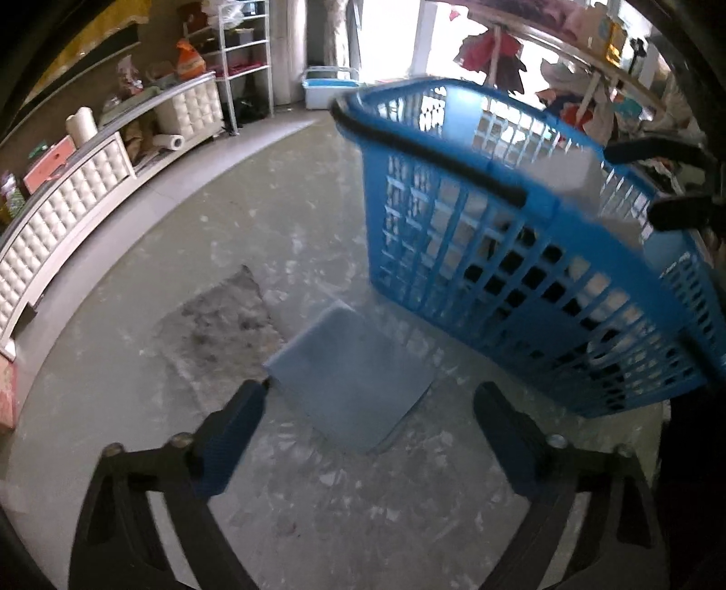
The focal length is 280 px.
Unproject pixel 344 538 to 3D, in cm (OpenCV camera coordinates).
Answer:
(-1.2, 12.9, 11.2)

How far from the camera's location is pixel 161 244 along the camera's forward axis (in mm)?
212

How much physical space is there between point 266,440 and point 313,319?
0.084 m

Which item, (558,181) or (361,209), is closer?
(558,181)

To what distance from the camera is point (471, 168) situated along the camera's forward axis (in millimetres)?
70

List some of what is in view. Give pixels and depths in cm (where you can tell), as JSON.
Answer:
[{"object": "mottled grey floor", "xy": [218, 235], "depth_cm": 22.1}, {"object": "white tufted cabinet", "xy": [68, 204]}, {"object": "pale blue flat sheet", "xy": [350, 377], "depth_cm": 16.3}, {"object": "blue lattice laundry basket", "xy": [522, 235]}]

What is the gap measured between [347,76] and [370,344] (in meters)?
1.931

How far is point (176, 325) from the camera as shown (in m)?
0.163

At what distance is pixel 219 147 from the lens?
111.5 centimetres

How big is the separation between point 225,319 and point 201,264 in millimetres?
71

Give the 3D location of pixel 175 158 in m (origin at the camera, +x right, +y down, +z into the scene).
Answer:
(-0.945, -0.720, 0.997)

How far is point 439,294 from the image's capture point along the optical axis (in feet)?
0.504

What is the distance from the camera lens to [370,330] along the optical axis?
0.178 m

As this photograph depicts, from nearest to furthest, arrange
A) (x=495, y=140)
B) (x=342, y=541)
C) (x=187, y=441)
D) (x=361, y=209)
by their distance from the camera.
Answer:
(x=187, y=441) → (x=342, y=541) → (x=495, y=140) → (x=361, y=209)

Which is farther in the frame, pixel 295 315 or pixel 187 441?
pixel 295 315

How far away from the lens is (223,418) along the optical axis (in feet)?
0.250

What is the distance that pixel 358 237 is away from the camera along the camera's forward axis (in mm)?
228

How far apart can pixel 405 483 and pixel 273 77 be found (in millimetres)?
1866
